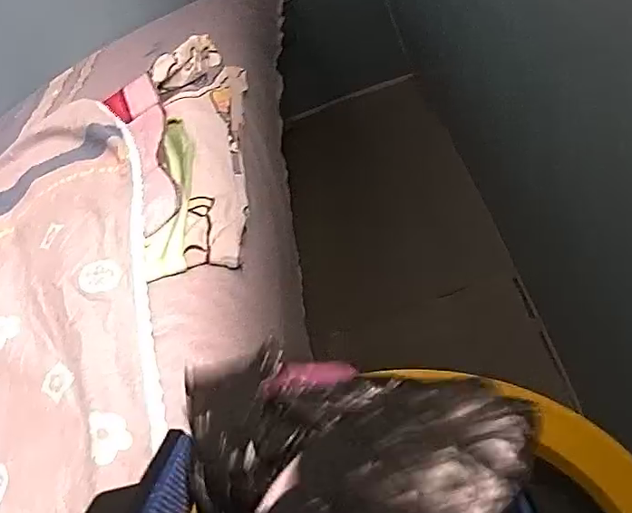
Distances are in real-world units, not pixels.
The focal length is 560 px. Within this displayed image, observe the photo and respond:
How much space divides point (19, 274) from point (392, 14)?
51.32 inches

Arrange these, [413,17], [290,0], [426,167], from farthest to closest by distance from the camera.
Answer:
[290,0]
[426,167]
[413,17]

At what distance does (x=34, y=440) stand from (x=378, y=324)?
699mm

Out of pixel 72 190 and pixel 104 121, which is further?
pixel 104 121

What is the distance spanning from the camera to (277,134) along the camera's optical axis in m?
0.89

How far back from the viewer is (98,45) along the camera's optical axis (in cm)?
150.7

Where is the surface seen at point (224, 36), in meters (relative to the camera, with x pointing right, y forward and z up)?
(-0.195, 1.104, 0.465)

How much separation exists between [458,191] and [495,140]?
380mm

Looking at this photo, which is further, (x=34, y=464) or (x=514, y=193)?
(x=514, y=193)

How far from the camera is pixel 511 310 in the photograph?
92.2 cm

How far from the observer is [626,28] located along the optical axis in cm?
27.7

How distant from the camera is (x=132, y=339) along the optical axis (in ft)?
1.51

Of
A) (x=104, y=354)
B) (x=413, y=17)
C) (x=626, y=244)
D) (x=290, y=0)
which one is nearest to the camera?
(x=626, y=244)

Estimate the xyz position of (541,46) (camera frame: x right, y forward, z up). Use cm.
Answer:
(19.8, 44.3, 19.0)

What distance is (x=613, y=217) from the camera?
1.381 feet

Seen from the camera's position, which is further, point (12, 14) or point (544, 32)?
point (12, 14)

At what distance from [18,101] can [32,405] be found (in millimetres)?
1472

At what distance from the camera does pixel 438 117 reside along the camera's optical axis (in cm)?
141.6

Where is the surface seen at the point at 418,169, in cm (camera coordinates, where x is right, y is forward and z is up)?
(24.0, 129.6, 20.6)

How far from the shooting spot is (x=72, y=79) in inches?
54.49

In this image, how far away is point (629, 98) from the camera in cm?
31.0

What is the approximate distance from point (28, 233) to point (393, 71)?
1.28 metres

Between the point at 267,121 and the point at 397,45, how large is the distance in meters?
0.89
